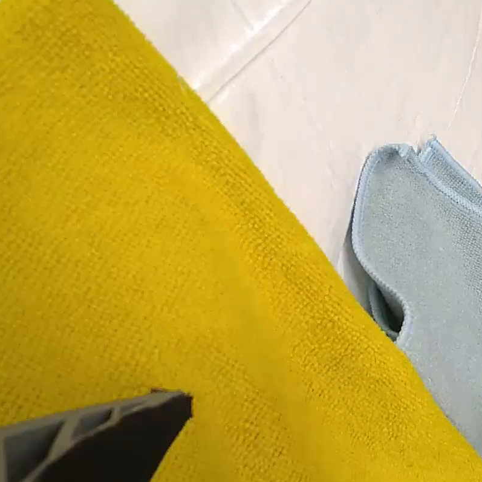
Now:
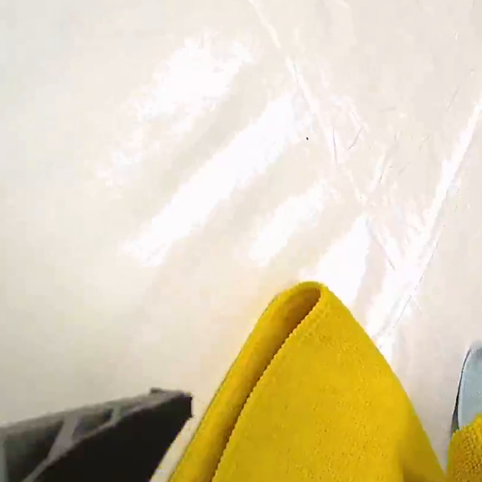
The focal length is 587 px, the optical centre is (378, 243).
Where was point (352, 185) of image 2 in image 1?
out of view
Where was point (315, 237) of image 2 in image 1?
out of view
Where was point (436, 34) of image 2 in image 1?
out of view
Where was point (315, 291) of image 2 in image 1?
out of view
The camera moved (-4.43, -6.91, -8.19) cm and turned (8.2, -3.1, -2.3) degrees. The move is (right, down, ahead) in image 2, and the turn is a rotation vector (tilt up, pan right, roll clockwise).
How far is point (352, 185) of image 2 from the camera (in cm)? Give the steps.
In image 1: out of view, so can't triangulate
Estimated depth ≈ 29.0 cm
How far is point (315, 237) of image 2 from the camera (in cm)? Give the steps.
In image 1: out of view, so can't triangulate
Estimated depth ≈ 25.7 cm
